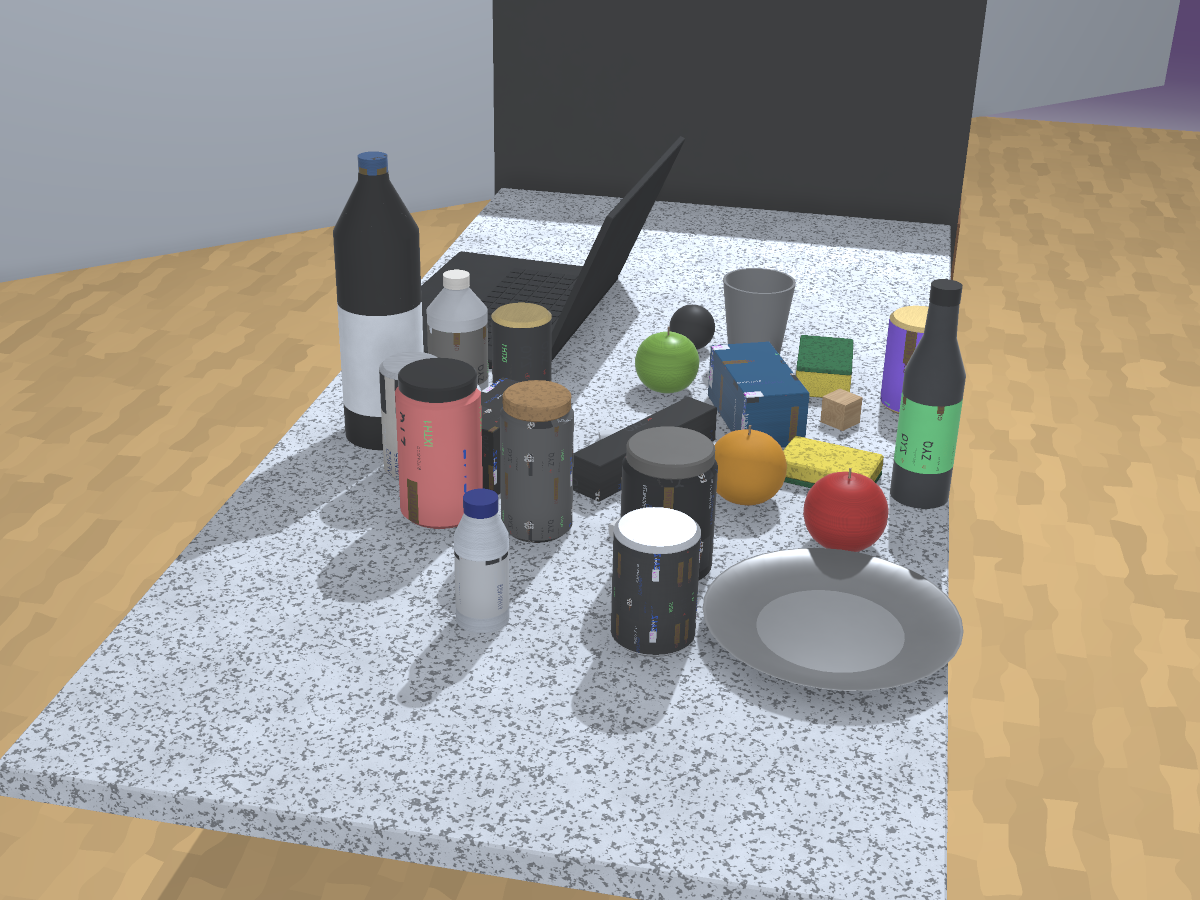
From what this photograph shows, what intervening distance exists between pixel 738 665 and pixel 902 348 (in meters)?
0.551

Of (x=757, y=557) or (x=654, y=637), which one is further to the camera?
(x=757, y=557)

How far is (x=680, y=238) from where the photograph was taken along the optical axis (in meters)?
2.275

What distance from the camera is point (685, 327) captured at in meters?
1.869

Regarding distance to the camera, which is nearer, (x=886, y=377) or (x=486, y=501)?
(x=486, y=501)

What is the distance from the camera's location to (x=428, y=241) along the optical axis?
14.497 feet

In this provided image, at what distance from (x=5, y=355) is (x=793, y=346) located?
2.390 m

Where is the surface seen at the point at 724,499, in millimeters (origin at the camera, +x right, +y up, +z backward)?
(127, -51, -1564)

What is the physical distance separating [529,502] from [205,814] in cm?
44.4

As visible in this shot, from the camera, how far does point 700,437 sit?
1400 millimetres

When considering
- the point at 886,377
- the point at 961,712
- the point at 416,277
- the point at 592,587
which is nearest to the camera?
the point at 592,587

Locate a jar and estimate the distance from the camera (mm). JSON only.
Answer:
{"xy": [438, 440], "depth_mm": 1448}

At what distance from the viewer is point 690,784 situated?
3.819ft

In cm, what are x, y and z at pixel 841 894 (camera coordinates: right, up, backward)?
(16.7, -30.8, -106.3)

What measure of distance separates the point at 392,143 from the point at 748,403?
3.102m

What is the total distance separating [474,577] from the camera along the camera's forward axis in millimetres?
1314

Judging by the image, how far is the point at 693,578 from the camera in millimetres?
1292

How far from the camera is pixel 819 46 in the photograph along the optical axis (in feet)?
7.467

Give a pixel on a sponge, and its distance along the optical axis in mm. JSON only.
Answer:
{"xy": [824, 364], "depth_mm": 1780}
